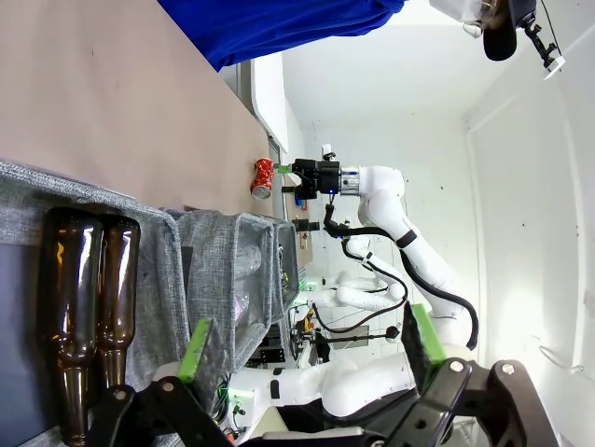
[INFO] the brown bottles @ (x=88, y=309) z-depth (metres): 0.2
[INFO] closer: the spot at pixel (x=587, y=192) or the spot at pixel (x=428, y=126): spot at pixel (x=587, y=192)
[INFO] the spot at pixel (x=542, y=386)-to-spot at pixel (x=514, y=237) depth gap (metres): 0.6
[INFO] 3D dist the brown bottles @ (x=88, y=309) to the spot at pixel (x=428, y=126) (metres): 4.1
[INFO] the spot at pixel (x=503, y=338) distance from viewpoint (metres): 3.0
